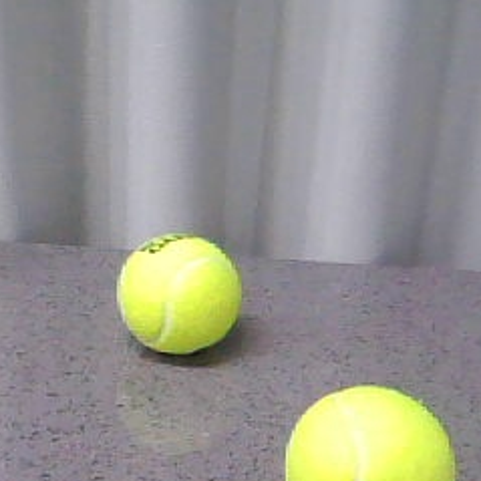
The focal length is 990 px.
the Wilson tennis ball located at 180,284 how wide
6.7 cm
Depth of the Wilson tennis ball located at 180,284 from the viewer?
52.1 cm
